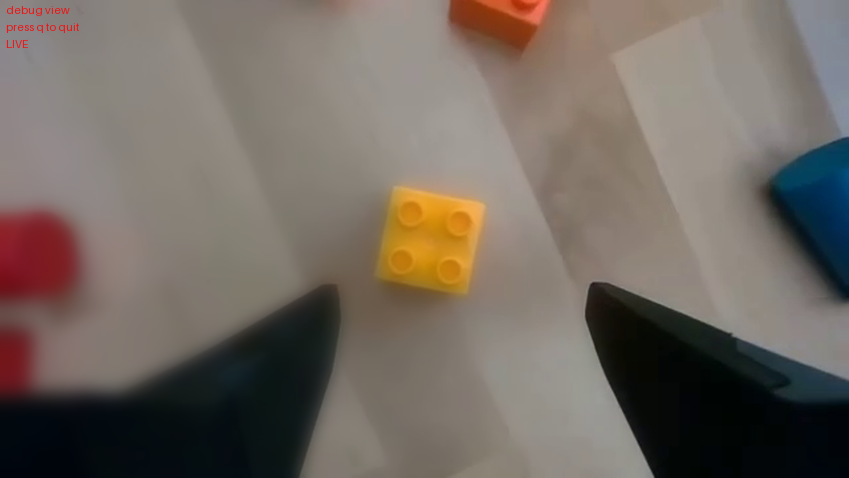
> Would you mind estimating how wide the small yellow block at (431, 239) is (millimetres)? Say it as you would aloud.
thirty-two millimetres
